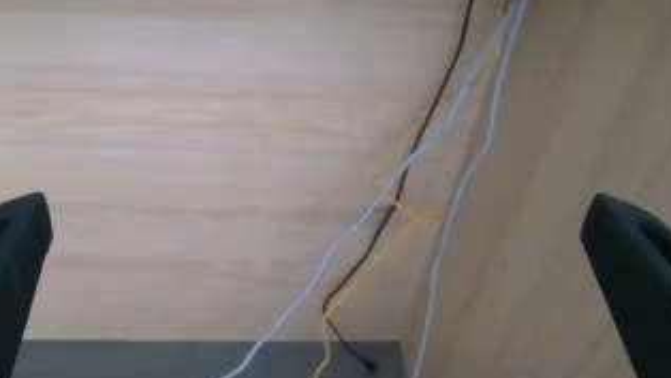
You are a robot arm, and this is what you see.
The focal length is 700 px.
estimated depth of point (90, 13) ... 0.726 m.
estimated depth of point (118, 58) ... 0.763 m.
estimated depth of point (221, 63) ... 0.785 m.
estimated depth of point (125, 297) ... 1.020 m.
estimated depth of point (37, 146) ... 0.823 m.
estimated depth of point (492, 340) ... 0.812 m.
